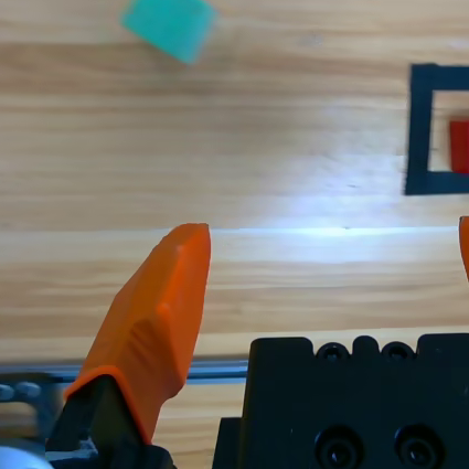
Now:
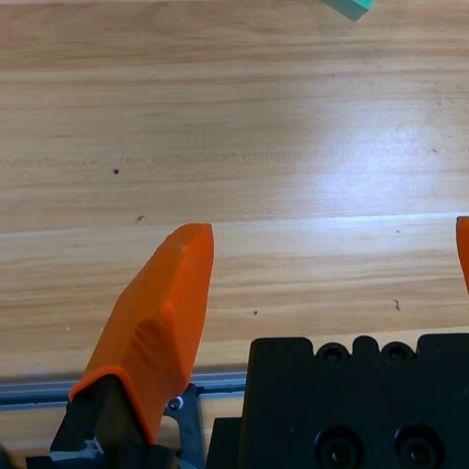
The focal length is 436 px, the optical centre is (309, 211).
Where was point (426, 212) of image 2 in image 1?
[259, 228]
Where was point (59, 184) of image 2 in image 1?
out of view
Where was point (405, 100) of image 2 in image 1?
[235, 131]
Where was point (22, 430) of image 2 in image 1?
out of view
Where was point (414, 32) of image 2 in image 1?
[240, 75]
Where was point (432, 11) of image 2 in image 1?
[254, 58]
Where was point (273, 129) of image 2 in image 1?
[120, 152]
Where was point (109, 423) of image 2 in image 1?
on the gripper
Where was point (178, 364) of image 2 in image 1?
on the gripper
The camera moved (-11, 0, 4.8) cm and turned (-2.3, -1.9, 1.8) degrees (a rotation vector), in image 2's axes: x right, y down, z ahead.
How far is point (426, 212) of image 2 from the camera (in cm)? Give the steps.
Same point in image 1: (259, 228)
Lens distortion: small
Without the rotation = (259, 228) rotated by (2.3, 1.9, -1.8) degrees = (274, 212)
Disparity in x = 274 − 426 = -152 px
Pixels from centre = 274 − 309 = -35 px
Depth = (focal length × move right − pixels from centre × move ahead) / disparity = (436 × (-11) − (-35) × 4.8) / (-152) = (-4796 − (-168)) / (-152) = -4628 / (-152) = 30.4 cm
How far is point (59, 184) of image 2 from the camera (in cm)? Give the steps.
Same point in image 1: out of view, so can't triangulate
Estimated depth ≈ 28.2 cm
